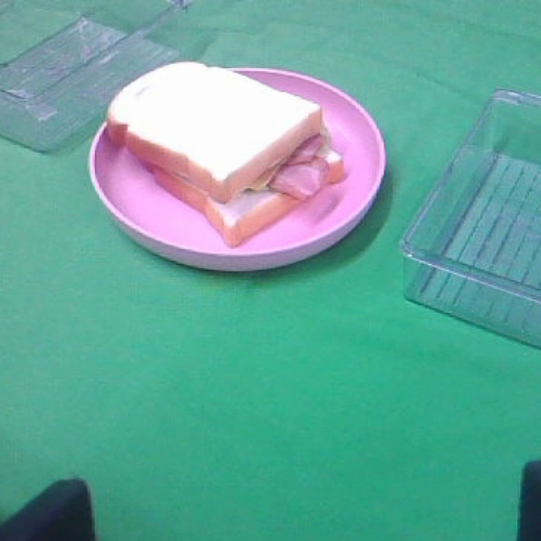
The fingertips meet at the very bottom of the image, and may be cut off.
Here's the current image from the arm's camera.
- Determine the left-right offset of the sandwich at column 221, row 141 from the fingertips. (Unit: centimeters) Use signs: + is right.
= -4.1
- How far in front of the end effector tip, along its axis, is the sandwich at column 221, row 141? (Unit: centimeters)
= 39.8
